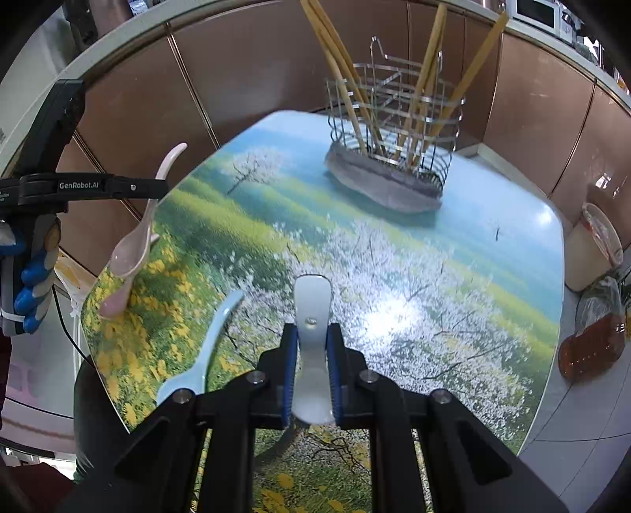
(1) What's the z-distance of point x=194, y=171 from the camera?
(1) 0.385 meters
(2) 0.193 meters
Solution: (1) 0.385 meters
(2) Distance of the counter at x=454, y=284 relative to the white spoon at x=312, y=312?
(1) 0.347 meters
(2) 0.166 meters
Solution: (2) 0.166 meters
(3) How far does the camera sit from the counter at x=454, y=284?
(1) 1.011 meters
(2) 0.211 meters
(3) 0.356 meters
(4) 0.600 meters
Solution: (2) 0.211 meters
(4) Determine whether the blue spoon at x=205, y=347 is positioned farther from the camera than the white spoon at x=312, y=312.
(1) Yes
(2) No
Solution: (1) Yes
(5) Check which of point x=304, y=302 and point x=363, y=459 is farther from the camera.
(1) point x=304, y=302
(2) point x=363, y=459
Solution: (2) point x=363, y=459
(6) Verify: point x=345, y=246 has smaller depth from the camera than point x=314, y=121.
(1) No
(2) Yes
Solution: (2) Yes
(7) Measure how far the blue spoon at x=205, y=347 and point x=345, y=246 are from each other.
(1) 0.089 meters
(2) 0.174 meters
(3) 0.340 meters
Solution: (2) 0.174 meters
